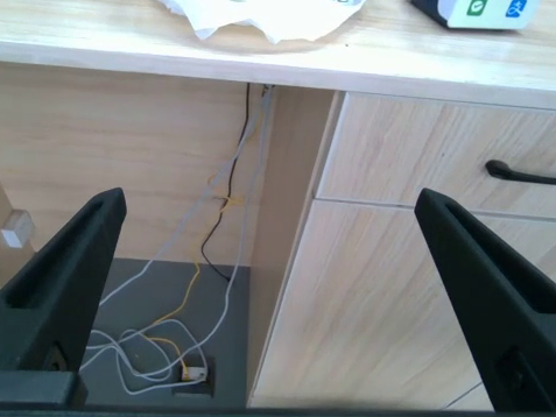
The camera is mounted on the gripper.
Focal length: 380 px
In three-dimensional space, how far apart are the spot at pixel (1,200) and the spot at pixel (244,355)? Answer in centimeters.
Estimated: 83.2 centimeters.
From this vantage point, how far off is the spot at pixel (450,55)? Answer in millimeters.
Roughly 386 millimeters from the viewpoint.
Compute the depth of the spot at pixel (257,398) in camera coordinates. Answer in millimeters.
Around 887 millimeters.
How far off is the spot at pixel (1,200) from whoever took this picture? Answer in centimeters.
I'd say 105.8 centimeters.
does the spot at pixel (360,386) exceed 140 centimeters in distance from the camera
no
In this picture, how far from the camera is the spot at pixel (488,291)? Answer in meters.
Estimated at 0.100 meters.
